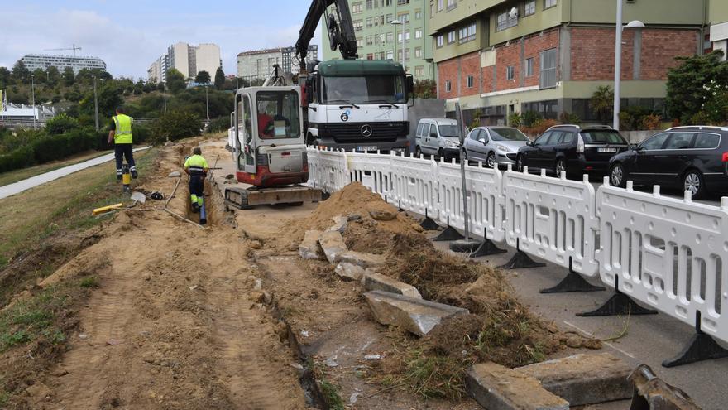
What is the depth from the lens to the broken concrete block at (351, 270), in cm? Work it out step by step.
Opposite edges: (334, 268), (363, 275)
Actual span across the view: about 37.8 cm
Apparent span = sqrt((363 - 334)^2 + (275 - 268)^2) = 30 px
Focal length: about 700 px
Depth = focal length * actual span / apparent span = 700 * 37.8 / 30 = 882.0 cm
